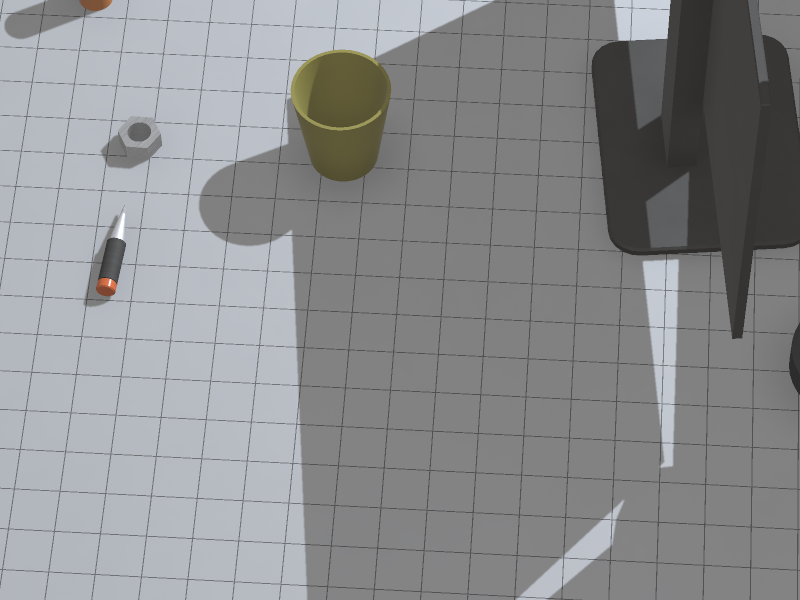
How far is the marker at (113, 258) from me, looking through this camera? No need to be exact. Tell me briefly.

About 9 ft.

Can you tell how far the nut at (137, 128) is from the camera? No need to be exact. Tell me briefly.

Looks like 10 ft.

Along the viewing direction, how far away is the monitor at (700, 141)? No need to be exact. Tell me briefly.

Depth: 10 ft.

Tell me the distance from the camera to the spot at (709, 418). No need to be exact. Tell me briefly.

About 9 ft from the camera.

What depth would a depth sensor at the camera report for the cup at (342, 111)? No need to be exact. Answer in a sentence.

That's 10 ft.

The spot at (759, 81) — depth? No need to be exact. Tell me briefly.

Roughly 8 ft.

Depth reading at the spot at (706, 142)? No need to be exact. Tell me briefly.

10 ft, roughly.

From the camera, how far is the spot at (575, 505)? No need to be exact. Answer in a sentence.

It's about 9 ft away.

